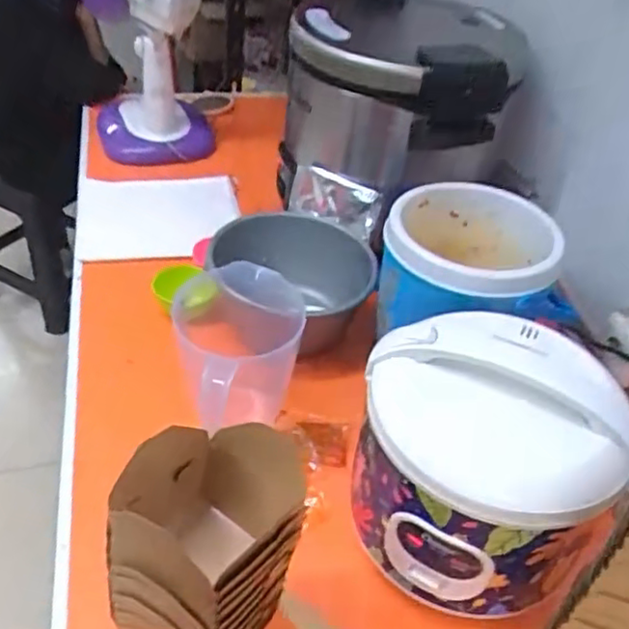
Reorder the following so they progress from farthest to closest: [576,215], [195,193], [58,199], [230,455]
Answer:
[58,199] > [195,193] > [576,215] > [230,455]

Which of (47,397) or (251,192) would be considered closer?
(251,192)

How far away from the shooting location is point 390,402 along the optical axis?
0.66 meters

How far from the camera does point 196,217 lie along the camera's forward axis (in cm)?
129.5

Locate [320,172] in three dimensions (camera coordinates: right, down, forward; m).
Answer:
(0.010, -0.218, 1.021)

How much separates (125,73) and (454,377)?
134.2 cm

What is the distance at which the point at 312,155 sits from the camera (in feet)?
3.83

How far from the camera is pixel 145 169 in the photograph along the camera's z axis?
128.2cm

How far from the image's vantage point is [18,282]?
6.600 feet

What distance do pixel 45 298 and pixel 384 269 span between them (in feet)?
4.78

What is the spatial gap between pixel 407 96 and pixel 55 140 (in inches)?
43.19

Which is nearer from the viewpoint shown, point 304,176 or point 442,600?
point 442,600

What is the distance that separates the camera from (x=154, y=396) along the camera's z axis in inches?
50.43

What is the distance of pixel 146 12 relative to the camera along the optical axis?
3.470 ft

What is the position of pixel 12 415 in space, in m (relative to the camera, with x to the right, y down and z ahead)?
(-1.015, 0.338, 2.239)

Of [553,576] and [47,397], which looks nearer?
[553,576]

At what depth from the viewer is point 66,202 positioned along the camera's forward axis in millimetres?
1768

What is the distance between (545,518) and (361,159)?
0.68 metres

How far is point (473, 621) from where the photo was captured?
67.6cm

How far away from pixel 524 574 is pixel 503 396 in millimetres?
164

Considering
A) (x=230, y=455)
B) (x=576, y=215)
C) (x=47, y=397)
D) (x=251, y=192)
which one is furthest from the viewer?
(x=47, y=397)

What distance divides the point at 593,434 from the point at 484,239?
0.40 m

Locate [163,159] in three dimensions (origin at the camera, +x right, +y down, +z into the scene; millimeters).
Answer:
(-292, -299, 1289)
